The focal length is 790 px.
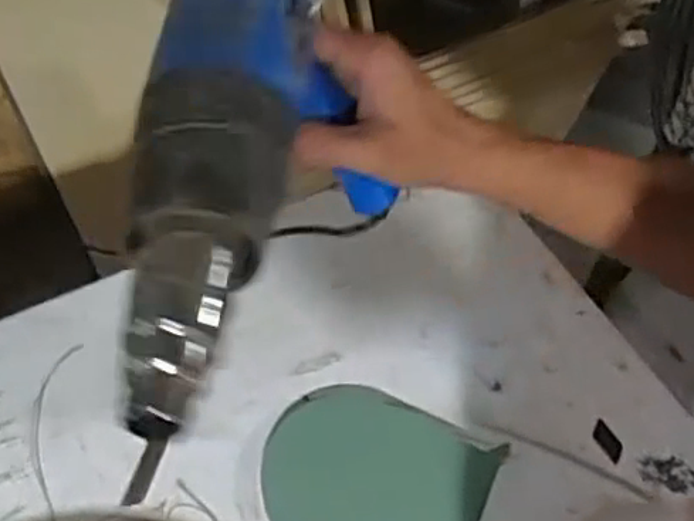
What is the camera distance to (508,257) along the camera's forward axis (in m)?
0.818

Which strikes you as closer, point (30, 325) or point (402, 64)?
point (402, 64)

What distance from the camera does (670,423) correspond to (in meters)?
0.750

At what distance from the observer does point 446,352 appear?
0.775m

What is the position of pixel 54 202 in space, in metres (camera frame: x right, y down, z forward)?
(-0.712, -0.140, 1.855)

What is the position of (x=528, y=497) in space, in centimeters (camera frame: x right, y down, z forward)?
(14.3, 18.9, 69.3)

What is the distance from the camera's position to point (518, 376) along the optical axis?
0.768 m

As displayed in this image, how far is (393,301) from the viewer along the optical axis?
789mm

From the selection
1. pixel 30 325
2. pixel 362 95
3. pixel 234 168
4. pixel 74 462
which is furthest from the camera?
pixel 30 325

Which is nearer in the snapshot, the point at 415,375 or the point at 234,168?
the point at 234,168

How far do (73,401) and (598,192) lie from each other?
0.495 metres

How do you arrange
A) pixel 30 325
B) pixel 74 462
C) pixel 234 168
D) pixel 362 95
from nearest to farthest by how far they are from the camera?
pixel 234 168
pixel 362 95
pixel 74 462
pixel 30 325

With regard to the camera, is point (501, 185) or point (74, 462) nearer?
point (501, 185)

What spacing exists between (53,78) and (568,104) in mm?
1243

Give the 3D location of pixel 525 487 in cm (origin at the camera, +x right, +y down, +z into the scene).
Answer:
(14.2, 18.3, 69.9)

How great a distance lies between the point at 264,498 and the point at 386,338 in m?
0.194

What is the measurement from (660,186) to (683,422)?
362mm

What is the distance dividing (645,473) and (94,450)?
0.466 m

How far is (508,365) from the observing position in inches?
30.46

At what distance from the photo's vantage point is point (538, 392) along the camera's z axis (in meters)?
0.761

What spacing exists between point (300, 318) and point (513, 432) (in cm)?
21.1

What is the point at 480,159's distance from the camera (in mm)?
431

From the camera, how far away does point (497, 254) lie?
2.677ft
